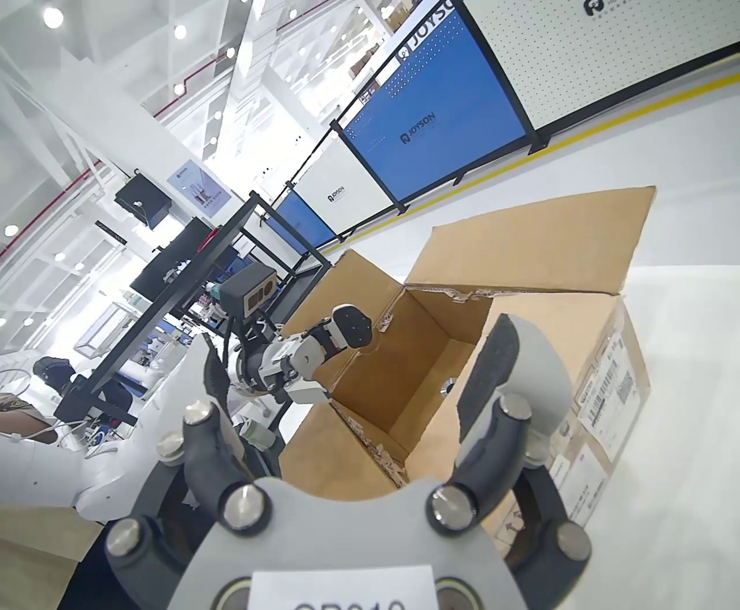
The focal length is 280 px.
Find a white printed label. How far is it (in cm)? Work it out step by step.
Pixel: (384, 587)
Edges: (251, 587), (434, 587)
Size in pixels = 434 - 251 = 183 px
Physical size: about 3.1 cm
Distance from the camera = focal length * physical size / size in pixels = 280 * 3.1 / 183 = 4.7 cm
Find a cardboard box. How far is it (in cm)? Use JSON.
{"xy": [551, 263], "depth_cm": 27.5}
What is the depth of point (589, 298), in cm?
23.1
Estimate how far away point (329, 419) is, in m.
0.373
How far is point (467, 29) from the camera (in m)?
1.582
